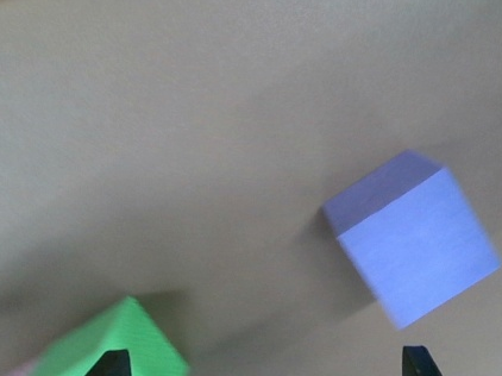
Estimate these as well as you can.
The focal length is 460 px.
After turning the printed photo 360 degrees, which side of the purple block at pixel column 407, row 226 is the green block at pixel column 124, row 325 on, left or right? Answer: left
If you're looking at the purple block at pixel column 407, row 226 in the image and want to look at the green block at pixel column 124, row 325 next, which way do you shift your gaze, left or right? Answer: left
